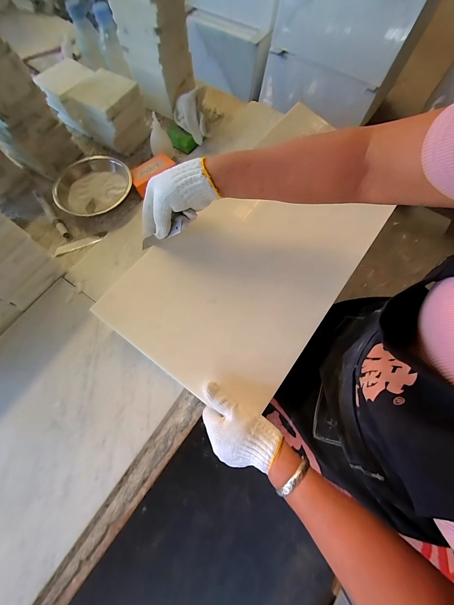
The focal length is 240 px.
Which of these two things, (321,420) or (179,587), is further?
(179,587)

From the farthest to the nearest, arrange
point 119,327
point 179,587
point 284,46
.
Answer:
1. point 284,46
2. point 179,587
3. point 119,327

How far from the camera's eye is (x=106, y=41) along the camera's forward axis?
519 mm

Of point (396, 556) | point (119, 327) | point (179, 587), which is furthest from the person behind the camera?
point (179, 587)

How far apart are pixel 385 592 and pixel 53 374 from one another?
466mm

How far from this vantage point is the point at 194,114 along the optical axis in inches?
19.65

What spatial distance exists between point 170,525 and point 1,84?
1532mm

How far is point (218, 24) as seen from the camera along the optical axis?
1367 mm

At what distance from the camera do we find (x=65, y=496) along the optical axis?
1.064 feet

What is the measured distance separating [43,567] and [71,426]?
0.157 metres

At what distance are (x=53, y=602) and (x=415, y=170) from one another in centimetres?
66.8

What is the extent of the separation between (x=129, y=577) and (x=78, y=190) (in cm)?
142.8

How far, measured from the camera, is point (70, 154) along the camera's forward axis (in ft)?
1.759

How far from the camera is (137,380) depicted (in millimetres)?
366

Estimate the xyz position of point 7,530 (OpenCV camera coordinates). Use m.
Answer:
(-0.281, 0.292, 0.305)

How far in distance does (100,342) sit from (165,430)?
0.564 feet

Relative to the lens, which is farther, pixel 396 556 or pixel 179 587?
pixel 179 587

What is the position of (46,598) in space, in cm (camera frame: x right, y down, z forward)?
(-22.7, 37.1, 29.9)

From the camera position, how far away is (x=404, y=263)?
145.9 cm

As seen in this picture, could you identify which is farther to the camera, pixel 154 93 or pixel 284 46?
pixel 284 46

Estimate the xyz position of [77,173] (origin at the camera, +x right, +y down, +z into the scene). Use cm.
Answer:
(-29.6, -25.5, 47.0)

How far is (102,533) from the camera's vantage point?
32.2 cm

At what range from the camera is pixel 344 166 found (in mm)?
297
